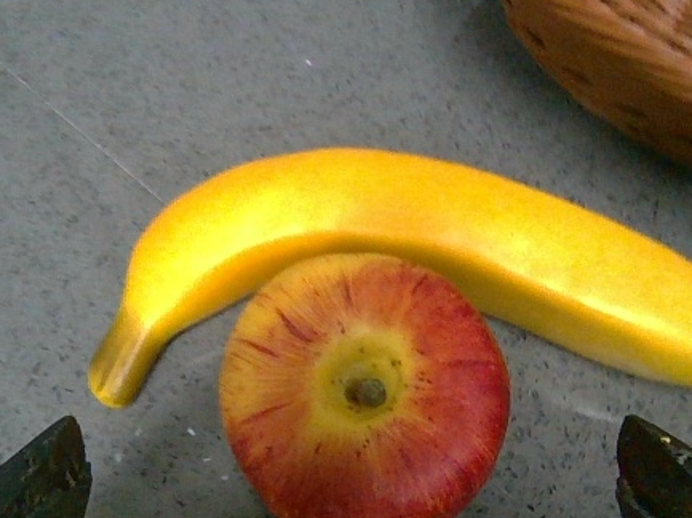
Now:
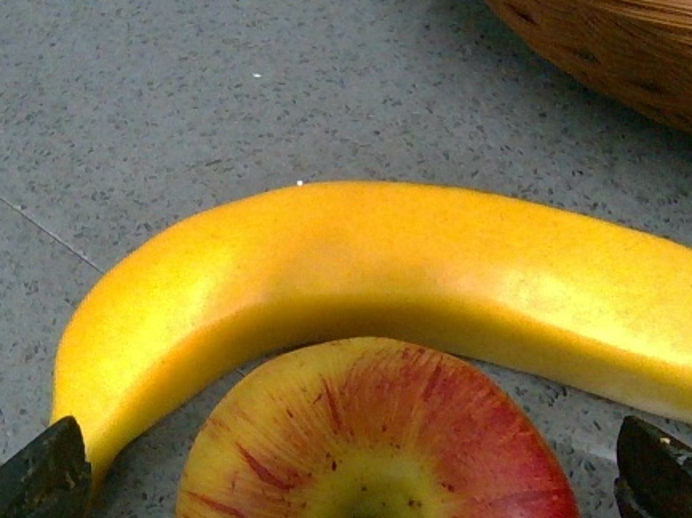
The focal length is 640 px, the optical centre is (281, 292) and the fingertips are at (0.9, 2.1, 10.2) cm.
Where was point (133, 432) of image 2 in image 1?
[184, 323]
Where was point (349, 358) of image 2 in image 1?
[362, 262]
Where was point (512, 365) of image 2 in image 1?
[487, 310]
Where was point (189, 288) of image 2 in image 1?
[243, 215]
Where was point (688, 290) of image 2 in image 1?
[625, 258]
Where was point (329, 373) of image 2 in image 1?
[347, 269]
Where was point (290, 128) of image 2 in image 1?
[331, 108]
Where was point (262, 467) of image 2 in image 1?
[293, 325]
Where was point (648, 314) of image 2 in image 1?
[589, 272]
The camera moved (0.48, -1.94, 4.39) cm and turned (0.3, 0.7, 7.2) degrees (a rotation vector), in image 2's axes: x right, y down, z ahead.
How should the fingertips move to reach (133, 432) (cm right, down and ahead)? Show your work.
Same point in image 1: (184, 323)
Lens distortion: small
With the camera's turn undone = (184, 323) rotated by (-0.3, -0.7, -7.2) degrees = (181, 339)
Parallax in y = 339 - 432 = -93 px
Pixels from centre = 339 - 292 = 47 px
Depth = (focal length × move down - pixels from centre × move ahead) / parallax = (640 × (-1.94) - 47 × 4.39) / (-93) = (-1241.6 - 206.33) / (-93) = -1447.93 / (-93) = 15.6 cm
Right of the camera = (x - centre x) × depth / focal length = (133 - 281) × 15.6 / 640 = -3.6 cm
Down from the camera = (y - centre y) × depth / focal length = (432 - 292) × 15.6 / 640 = 3.4 cm
Offset = (right, down, depth) - fingertips = (-3.6, 3.4, 15.6) - (0.9, 2.1, 10.2) = (-4.5, 1.3, 5.4) cm
Between the fingers? no
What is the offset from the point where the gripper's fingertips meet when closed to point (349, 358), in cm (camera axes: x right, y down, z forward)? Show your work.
Same point in image 1: (362, 262)
Lens distortion: small
With the camera's turn undone = (362, 262) rotated by (-0.3, -0.7, -7.2) degrees = (350, 256)
Parallax in y = 256 - 358 = -102 px
Pixels from centre = 256 - 292 = -36 px
Depth = (focal length × move down - pixels from centre × move ahead) / parallax = (640 × (-1.94) - (-36) × 4.39) / (-102) = (-1241.6 - (-158.04)) / (-102) = -1083.56 / (-102) = 10.6 cm
Right of the camera = (x - centre x) × depth / focal length = (349 - 281) × 10.6 / 640 = 1.1 cm
Down from the camera = (y - centre y) × depth / focal length = (358 - 292) × 10.6 / 640 = 1.1 cm
Offset = (right, down, depth) - fingertips = (1.1, 1.1, 10.6) - (0.9, 2.1, 10.2) = (0.2, -1.0, 0.4) cm
Between the fingers? maybe
